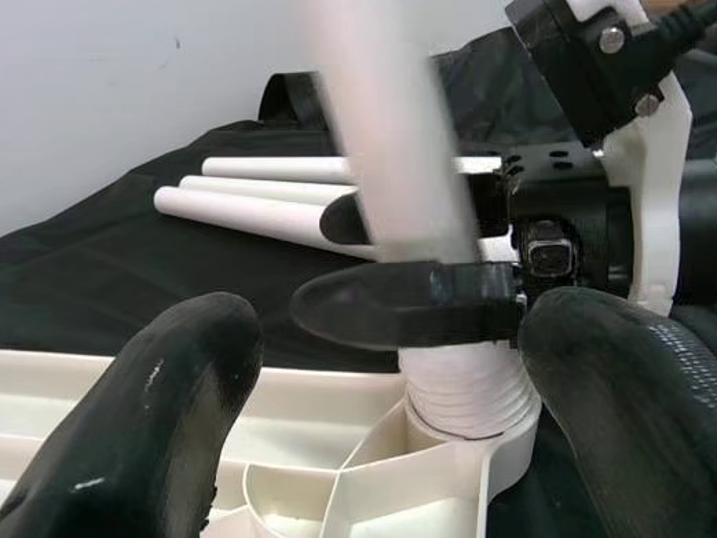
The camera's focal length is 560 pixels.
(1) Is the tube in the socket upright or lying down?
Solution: It is roughly upright, leaning slightly.
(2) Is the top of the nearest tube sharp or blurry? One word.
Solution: Blurry
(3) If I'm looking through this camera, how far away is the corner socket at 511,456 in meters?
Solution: 0.222
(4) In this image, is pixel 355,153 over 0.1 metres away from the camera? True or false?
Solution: True.
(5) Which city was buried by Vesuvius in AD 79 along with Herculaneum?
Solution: Pompeii was buried by the eruption.
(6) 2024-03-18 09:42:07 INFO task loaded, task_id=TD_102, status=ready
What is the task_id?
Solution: TD_102
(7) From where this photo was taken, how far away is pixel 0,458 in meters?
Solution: 0.259
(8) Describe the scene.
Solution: A black robotic gripper is at a white tube standing in a ribbed white plastic part. More white tubes lie on black fabric behind it. A pale wall fills the upper left background.
